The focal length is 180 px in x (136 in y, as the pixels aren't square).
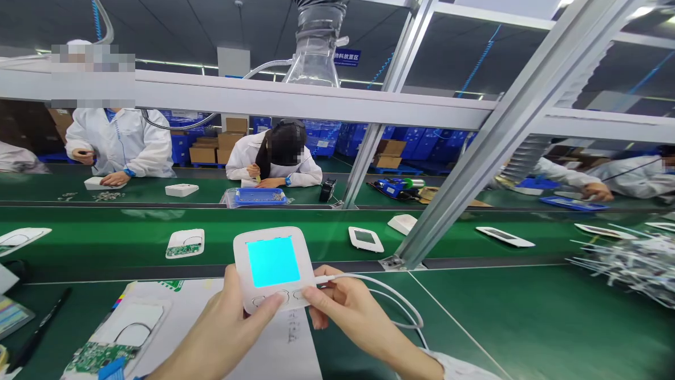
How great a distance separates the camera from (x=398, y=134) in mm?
5832

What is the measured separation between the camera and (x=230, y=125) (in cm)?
339.4

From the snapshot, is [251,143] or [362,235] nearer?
[362,235]

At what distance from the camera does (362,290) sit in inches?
9.47

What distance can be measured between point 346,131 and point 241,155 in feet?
16.375

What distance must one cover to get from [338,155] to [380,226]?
5.314 metres

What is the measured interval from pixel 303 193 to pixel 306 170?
0.591 ft

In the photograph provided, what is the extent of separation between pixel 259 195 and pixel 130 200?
0.614 meters

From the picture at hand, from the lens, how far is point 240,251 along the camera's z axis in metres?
0.208

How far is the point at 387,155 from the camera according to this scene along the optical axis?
490.8 cm

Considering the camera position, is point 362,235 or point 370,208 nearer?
point 362,235

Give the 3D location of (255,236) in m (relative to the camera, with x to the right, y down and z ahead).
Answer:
(-0.103, 0.081, 0.218)

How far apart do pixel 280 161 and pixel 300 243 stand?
697 mm

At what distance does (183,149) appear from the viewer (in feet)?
8.345

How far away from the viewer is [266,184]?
888mm

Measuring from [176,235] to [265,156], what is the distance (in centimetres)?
60.8

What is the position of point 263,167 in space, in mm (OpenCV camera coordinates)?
(-385, -163, 912)

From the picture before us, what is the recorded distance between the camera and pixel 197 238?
444mm

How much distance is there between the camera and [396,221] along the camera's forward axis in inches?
30.65

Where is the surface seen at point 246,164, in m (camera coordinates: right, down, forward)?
(-0.498, -0.191, 0.929)
